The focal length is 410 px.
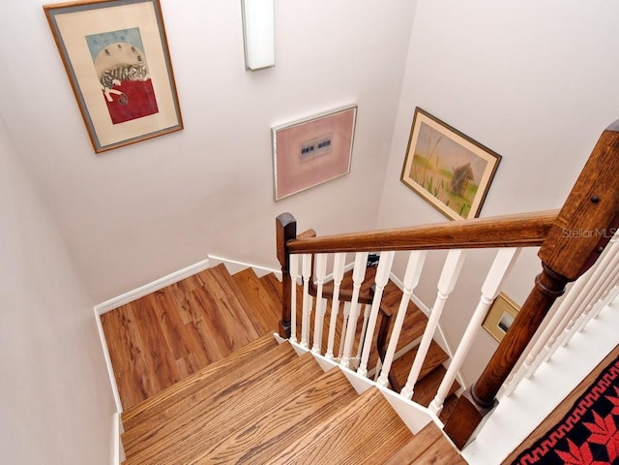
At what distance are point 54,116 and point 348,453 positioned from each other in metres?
2.11

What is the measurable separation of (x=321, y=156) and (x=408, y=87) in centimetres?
93

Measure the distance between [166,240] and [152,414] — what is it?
1198mm

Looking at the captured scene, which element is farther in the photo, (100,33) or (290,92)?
(290,92)

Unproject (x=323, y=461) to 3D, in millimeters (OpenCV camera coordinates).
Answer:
(46, 744, 1344)

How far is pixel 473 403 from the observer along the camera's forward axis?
1017mm

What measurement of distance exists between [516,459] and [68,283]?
2241 millimetres

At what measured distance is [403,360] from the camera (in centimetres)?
417

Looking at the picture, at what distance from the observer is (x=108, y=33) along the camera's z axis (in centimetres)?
207

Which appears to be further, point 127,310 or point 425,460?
point 127,310

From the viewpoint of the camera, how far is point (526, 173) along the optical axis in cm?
279

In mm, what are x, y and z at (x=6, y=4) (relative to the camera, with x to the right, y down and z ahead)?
(-1312, -985, 1788)

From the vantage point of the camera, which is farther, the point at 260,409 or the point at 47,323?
the point at 260,409

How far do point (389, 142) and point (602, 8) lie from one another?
6.34ft

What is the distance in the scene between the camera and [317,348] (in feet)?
7.00

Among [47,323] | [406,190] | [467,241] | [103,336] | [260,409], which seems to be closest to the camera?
[467,241]

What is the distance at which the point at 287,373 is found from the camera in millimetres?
2129

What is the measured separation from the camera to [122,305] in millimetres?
3096

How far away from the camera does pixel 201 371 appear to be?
8.40 feet

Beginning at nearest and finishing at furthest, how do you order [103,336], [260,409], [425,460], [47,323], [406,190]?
[425,460] < [47,323] < [260,409] < [103,336] < [406,190]

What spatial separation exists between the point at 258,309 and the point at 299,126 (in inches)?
57.9

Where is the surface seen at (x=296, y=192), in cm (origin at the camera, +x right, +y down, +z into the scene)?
(-11, -34, 353)

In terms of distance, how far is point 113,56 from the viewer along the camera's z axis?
2145 millimetres
